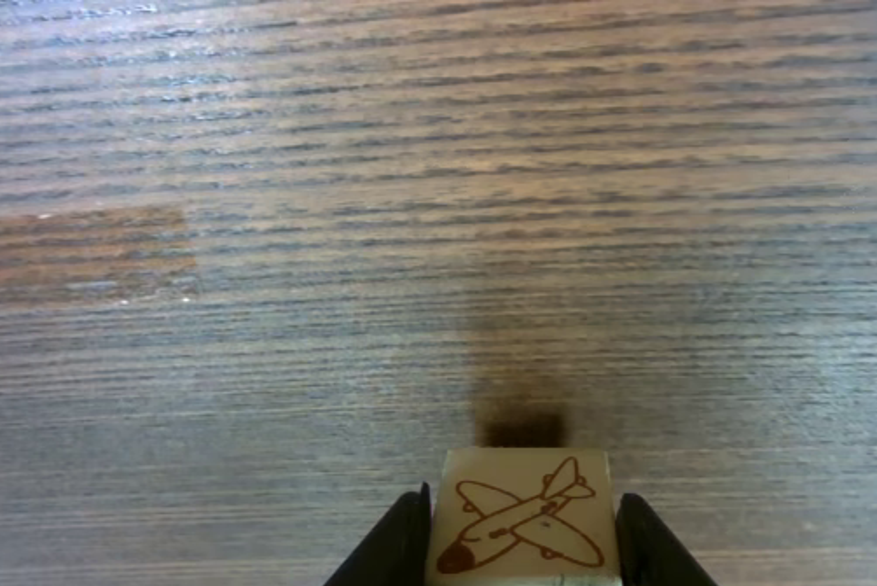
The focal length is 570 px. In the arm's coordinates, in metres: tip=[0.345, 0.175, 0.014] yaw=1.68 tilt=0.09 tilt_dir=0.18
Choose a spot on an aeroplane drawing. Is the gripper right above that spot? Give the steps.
Aeroplane drawing: pixel (467, 553)
Spot straight below the gripper: (524, 423)
Error right in the image ≈ -0.008 m
Error up in the image ≈ 0.008 m, ignoring height (the point only appears below the landing spot because of the viewpoint)
Image right, in the arm's axes = (cos(yaw), sin(yaw)) = (cos(1.68), sin(1.68)) = (-0.109, 0.994)
Image up, in the arm's axes = (-sin(yaw), cos(yaw)) = (-0.994, -0.109)
Move = error right × image right + error up × image up = -0.008 × (-0.109, 0.994) + 0.008 × (-0.994, -0.109) = (-0.007, -0.009) m
New position = tip + move = (0.345, 0.175) + (-0.007, -0.009) = (0.338, 0.166) m
Distance to move = √((-0.007)² + (-0.009)²) = 0.011 m
Lined up (within 0.02 m)? 0.011 < 0.02, so yes
